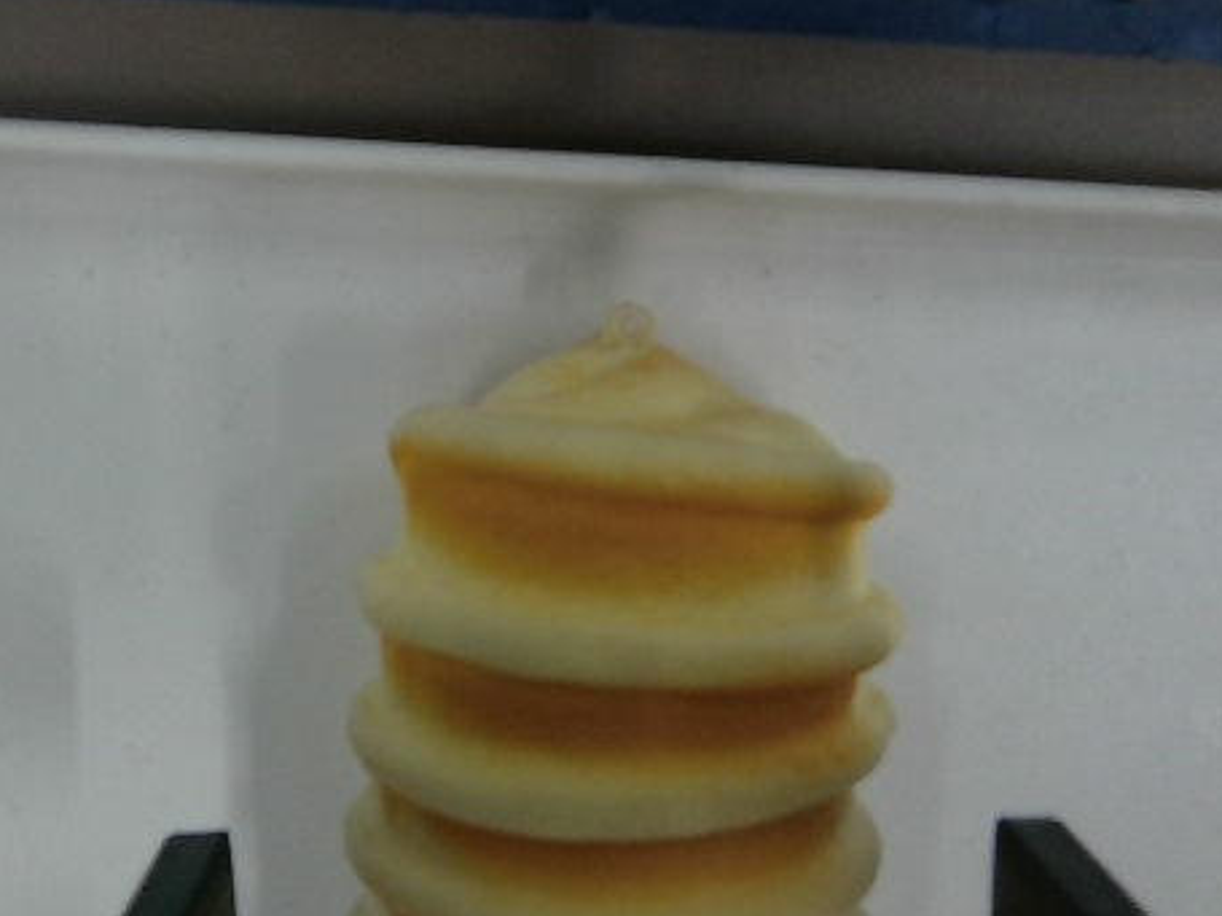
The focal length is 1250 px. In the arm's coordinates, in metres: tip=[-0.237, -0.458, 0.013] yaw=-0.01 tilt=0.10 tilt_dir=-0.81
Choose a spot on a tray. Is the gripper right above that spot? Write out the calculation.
Tray: at (28, 404)
Where the gripper would land: (605, 852)
Error right in the picture ≈ -0.072 m
Error up in the picture ≈ 0.058 m
Picture right, in the arm's axes = (cos(yaw), sin(yaw)) = (cos(-0.01), sin(-0.01)) = (1.000, -0.010)
Picture up, in the arm's axes = (-sin(yaw), cos(yaw)) = (0.010, 1.000)
Move = error right × picture right + error up × picture up = -0.072 × (1.000, -0.010) + 0.058 × (0.010, 1.000) = (-0.071, 0.059) m
New position = tip + move = (-0.237, -0.458) + (-0.071, 0.059) = (-0.308, -0.399) m
Length of the move = √((-0.071)² + 0.059²) = 0.092 m
Lined up (within 0.02 m)? 0.092 ≥ 0.02, so no
